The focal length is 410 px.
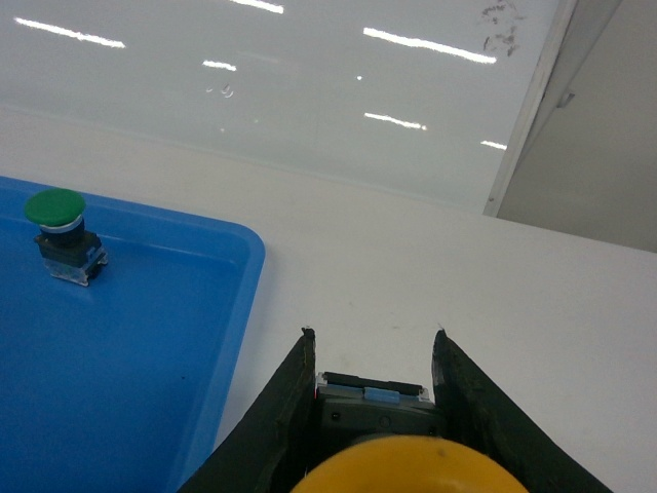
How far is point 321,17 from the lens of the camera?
0.463 metres

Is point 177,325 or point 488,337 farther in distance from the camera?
point 488,337

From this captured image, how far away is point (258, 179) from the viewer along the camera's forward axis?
0.494 m

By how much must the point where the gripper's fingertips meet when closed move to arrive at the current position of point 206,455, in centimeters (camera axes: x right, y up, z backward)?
(-8.6, -9.4, -14.8)

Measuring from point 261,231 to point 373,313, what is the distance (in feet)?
0.473

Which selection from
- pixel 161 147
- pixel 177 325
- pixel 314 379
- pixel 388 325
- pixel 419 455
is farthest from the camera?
pixel 161 147

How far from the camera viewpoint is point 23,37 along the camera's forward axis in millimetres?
479

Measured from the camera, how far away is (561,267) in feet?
1.604

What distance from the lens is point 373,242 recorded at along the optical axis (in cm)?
45.4

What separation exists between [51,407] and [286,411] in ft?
0.929

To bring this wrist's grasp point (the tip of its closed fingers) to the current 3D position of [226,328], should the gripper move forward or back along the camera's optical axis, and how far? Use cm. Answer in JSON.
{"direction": "forward", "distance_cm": 20.9}

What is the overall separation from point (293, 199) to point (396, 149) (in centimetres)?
15.1

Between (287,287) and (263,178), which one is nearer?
(287,287)

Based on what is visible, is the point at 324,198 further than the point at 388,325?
Yes

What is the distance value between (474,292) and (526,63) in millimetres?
280

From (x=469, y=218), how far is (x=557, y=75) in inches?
7.54

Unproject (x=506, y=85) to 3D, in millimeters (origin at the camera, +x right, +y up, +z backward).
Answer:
(205, 208, -492)

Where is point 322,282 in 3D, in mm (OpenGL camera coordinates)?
(-12, -22, -400)

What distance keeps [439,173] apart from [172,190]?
324mm

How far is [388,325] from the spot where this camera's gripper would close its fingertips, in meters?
0.286

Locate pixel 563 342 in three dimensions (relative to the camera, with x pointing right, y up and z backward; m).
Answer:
(0.226, -0.082, -0.411)

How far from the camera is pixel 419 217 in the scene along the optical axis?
0.503 metres

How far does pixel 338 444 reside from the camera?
0.084 metres

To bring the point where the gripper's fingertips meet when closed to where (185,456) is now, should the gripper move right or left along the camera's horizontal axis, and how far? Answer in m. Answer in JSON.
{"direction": "left", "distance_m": 0.098}

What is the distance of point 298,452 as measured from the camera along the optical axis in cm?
7.7

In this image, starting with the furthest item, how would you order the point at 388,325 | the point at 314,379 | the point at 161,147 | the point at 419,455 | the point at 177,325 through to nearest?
the point at 161,147 → the point at 388,325 → the point at 177,325 → the point at 314,379 → the point at 419,455

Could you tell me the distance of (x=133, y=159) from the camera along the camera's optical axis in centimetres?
47.5
